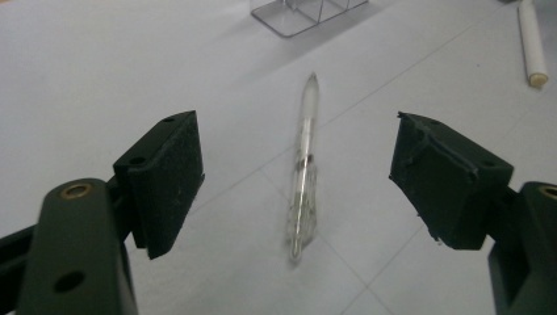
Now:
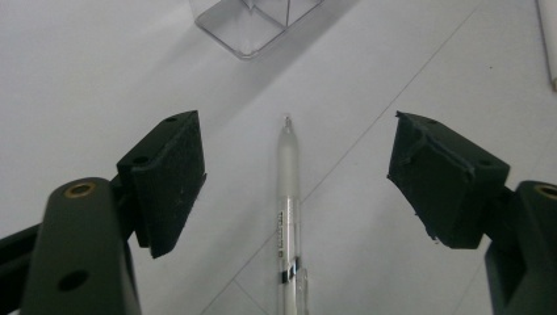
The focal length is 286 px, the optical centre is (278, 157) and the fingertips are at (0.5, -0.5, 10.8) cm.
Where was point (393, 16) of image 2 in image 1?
[402, 25]
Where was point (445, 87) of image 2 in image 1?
[440, 74]
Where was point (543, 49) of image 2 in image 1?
[522, 57]
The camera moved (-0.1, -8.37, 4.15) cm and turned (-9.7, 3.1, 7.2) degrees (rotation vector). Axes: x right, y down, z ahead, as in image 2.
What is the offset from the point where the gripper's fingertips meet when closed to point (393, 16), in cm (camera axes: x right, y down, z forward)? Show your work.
In image 1: (402, 25)
Lens distortion: small
With the camera's turn undone = (402, 25) rotated by (9.7, -3.1, -7.2) degrees = (374, -51)
Parallax in y = -51 − 16 = -67 px
Pixels from centre = -51 − 157 = -208 px
Depth = (focal length × move down − pixels from centre × move ahead) / parallax = (286 × (-8.37) − (-208) × 4.15) / (-67) = (-2393.82 − (-863.2)) / (-67) = -1530.62 / (-67) = 22.8 cm
Right of the camera ≈ 9.2 cm
Down from the camera ≈ -11.4 cm
From the fingertips = (right, down, depth) − fingertips = (9.2, -11.4, 22.8) − (0.5, -0.5, 10.8) = (8.7, -10.9, 12.0) cm
Is that point where the fingertips would close? no
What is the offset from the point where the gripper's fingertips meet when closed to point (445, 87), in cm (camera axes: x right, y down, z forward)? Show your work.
In image 1: (440, 74)
Lens distortion: small
With the camera's turn undone = (440, 74) rotated by (9.7, -3.1, -7.2) degrees = (416, 1)
Parallax in y = 1 − 87 = -86 px
Pixels from centre = 1 − 157 = -156 px
Depth = (focal length × move down − pixels from centre × move ahead) / parallax = (286 × (-8.37) − (-156) × 4.15) / (-86) = (-2393.82 − (-647.4)) / (-86) = -1746.42 / (-86) = 20.3 cm
Right of the camera = (x − centre x) × depth / focal length = (445 − 278) × 20.3 / 286 = 11.9 cm
Down from the camera = (y − centre y) × depth / focal length = (87 − 157) × 20.3 / 286 = -5.0 cm
From the fingertips = (right, down, depth) − fingertips = (11.9, -5.0, 20.3) − (0.5, -0.5, 10.8) = (11.4, -4.5, 9.5) cm
Is that point where the fingertips would close? no
